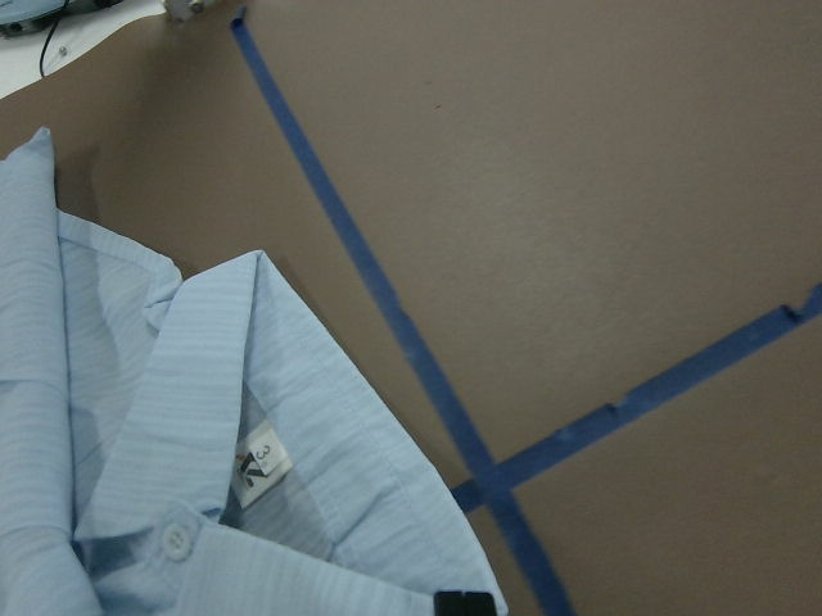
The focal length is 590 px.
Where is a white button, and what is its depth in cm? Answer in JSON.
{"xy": [175, 535], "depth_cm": 20.5}
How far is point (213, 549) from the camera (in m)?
0.19
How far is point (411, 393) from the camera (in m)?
0.23
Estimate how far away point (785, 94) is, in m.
0.27
